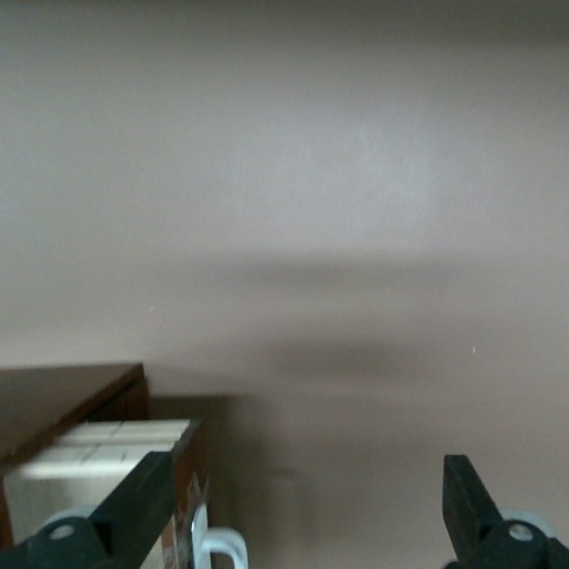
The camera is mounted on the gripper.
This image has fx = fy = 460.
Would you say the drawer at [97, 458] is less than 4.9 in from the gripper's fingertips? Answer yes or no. no
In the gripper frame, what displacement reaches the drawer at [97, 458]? left by 6.1 in, down by 3.5 in, forward by 5.7 in
